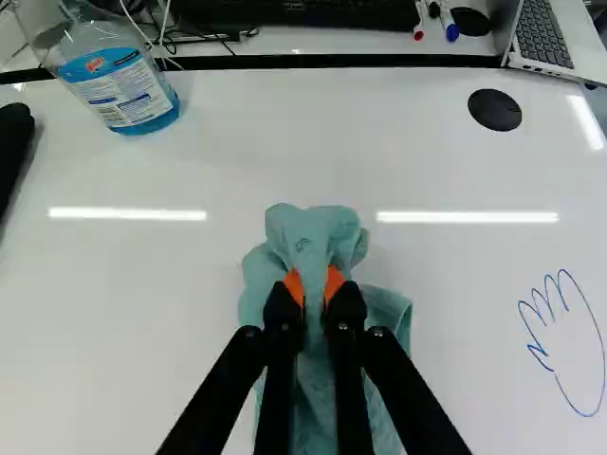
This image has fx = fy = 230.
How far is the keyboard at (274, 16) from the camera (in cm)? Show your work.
Actual size ≈ 42.6 cm
Endpoints: (177, 16), (418, 16)
Size in the image = 418 - 177 = 241 px
Distance from the camera = focal length * actual size / size in the image = 230 * 42.6 / 241 = 40.7 cm
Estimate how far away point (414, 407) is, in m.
0.089
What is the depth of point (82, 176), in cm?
32.3
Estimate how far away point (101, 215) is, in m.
0.304
